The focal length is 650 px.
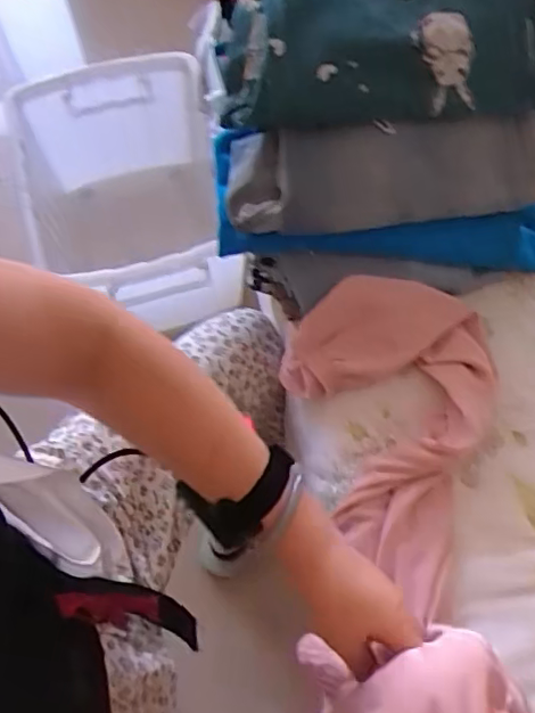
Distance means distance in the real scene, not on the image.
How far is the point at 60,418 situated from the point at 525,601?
0.467 meters

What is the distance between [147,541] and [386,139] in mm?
444

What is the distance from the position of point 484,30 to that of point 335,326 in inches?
12.36

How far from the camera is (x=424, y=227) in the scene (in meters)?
0.641

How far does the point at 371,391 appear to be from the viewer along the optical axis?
2.108ft

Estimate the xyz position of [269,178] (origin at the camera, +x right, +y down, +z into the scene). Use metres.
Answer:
(0.002, -0.169, 0.608)

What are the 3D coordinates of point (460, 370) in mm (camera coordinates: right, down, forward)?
(186, 14, 617)

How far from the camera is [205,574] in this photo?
40.38 inches

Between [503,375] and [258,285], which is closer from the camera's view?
[503,375]

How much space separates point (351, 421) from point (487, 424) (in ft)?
0.423

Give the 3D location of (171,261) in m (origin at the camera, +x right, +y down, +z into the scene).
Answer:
(-0.147, -0.146, 0.991)

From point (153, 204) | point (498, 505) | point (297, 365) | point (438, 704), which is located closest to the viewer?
point (438, 704)

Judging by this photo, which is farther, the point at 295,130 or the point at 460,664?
the point at 295,130

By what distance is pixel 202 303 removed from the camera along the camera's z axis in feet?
3.485

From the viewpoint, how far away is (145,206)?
129.5cm

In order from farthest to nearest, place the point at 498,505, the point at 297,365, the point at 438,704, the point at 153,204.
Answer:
the point at 153,204 → the point at 297,365 → the point at 498,505 → the point at 438,704

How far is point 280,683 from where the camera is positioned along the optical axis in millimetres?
980

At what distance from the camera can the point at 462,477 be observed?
0.604 m

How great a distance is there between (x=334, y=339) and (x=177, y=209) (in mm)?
730

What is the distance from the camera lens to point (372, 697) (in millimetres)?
439

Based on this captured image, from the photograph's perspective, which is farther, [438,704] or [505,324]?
[505,324]

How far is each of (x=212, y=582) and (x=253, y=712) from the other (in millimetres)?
193

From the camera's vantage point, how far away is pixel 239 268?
1009 millimetres
